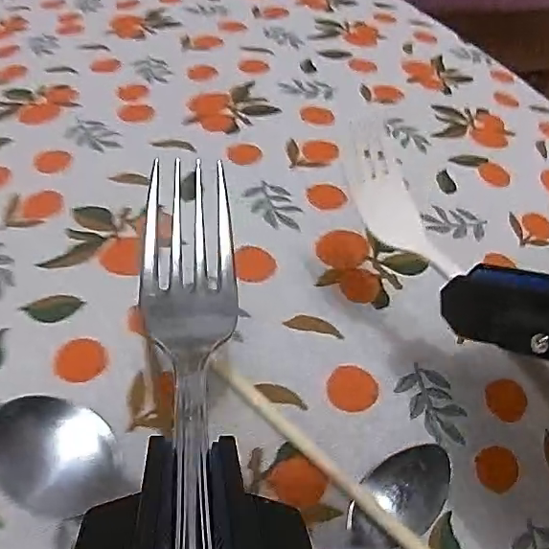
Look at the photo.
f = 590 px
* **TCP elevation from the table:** 0.073 meters
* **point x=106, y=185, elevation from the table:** 0.000 meters
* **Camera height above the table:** 0.197 meters
